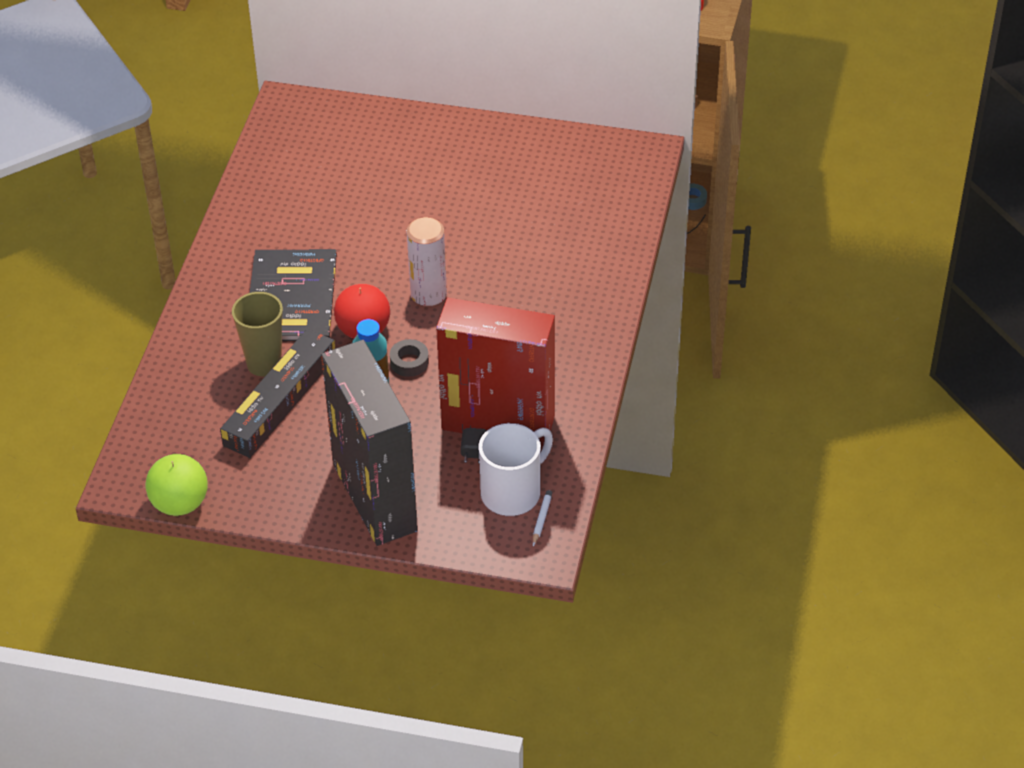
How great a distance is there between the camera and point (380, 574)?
4.040 meters

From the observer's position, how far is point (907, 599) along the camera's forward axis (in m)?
3.990

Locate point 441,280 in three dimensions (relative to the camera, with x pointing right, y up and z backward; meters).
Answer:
(-0.101, 0.149, -3.304)

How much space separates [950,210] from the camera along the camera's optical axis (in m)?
4.649

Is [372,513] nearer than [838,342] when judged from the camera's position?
Yes

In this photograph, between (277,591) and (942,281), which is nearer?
(277,591)

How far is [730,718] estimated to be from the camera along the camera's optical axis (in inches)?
150.71

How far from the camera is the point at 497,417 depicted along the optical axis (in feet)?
10.255

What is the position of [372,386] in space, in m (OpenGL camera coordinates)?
(-0.178, -0.003, -2.930)

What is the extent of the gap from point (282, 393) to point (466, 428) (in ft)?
0.856

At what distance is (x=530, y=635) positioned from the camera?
12.950 ft

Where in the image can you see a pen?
(542, 516)

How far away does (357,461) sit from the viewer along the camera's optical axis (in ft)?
9.761

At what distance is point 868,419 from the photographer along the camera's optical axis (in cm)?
427.2

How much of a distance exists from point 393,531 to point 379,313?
0.367m

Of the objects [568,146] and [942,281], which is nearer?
[568,146]

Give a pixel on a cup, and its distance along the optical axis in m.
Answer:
[259,330], 3.162 m

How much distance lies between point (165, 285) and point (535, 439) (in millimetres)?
1662

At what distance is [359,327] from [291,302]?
8.23 inches
